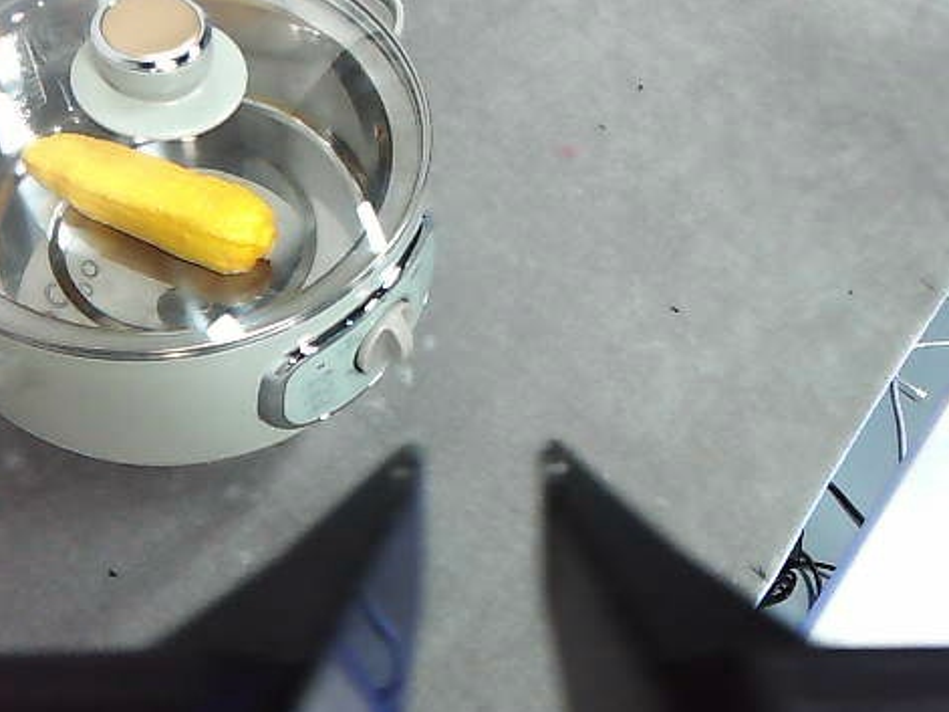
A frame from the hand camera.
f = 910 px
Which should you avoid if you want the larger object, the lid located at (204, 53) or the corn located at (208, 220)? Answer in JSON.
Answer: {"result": "the corn"}
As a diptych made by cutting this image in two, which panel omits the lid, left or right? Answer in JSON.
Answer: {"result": "right"}
